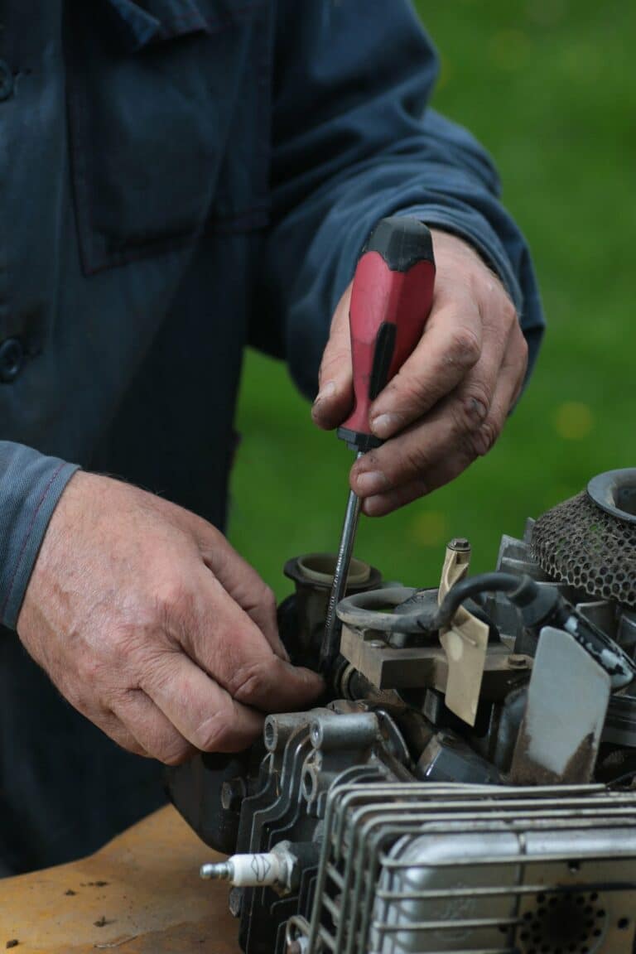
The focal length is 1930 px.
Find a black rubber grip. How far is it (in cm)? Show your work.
Position in the image: (401, 243)
Edges: (369, 237), (432, 247)
Apparent size = √((432 − 369)² + (247 − 237)²) = 64 px
Physical size ≈ 3.1 cm
Distance = focal length × physical size / apparent size = 1930 × 3.1 / 64 = 93.5 cm
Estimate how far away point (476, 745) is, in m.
0.88
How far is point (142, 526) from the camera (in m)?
0.95
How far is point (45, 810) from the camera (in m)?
1.29
